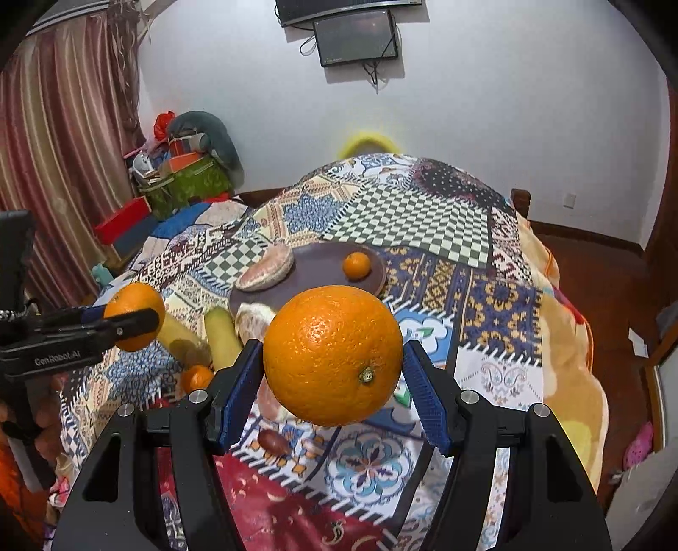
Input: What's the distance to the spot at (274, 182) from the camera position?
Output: 1629 mm
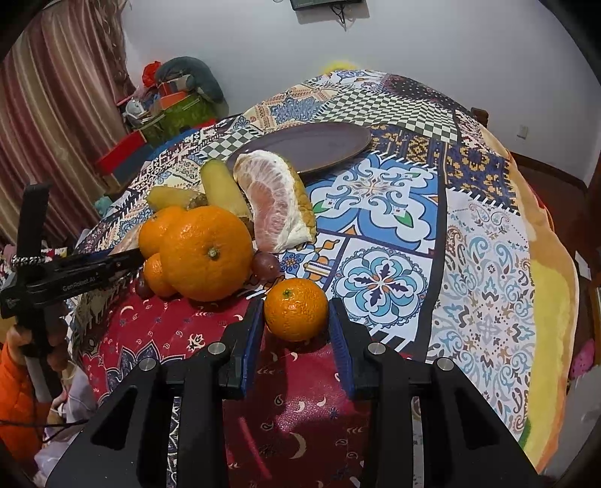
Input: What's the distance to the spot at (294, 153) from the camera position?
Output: 294 mm
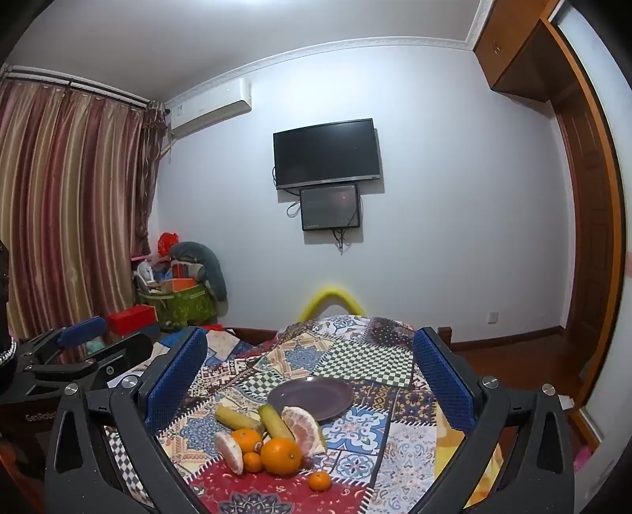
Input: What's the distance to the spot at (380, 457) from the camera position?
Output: 295 mm
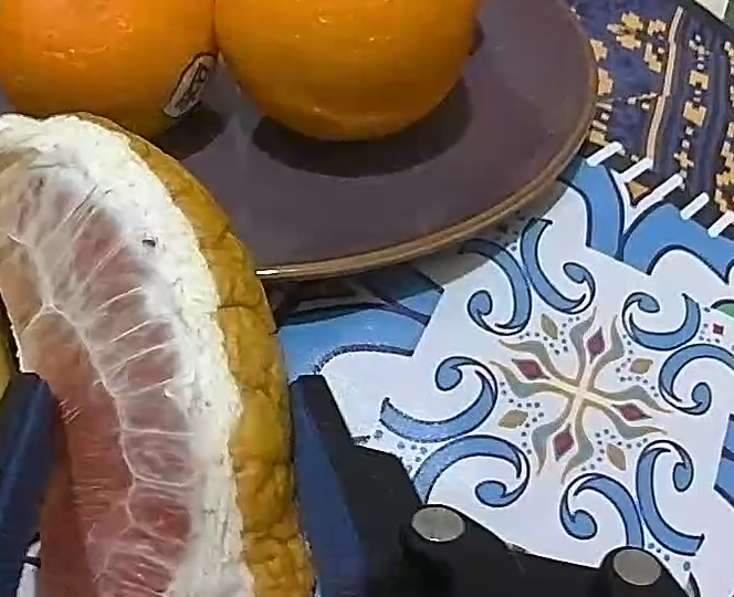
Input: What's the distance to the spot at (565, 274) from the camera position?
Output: 156 mm
